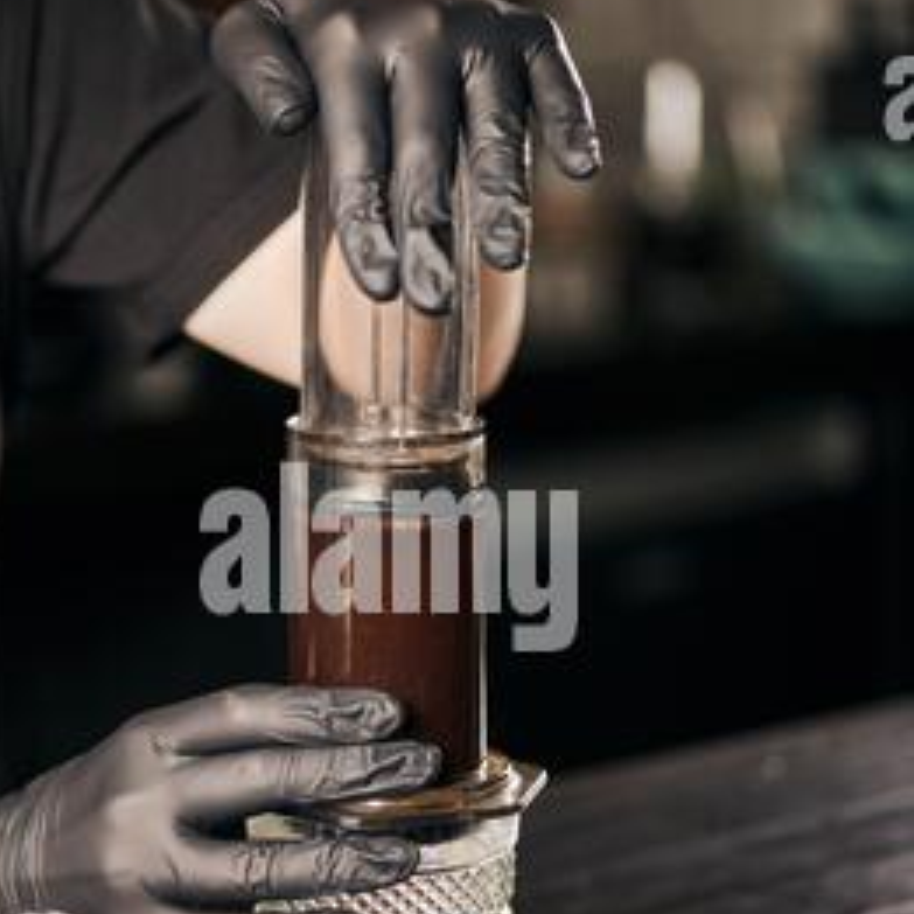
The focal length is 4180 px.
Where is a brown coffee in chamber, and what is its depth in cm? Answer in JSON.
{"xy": [404, 639], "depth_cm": 135.5}
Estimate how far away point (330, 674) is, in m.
1.367
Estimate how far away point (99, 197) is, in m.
1.830
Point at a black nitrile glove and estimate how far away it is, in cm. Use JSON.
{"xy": [411, 103], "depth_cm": 135.8}
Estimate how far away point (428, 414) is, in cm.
138.1
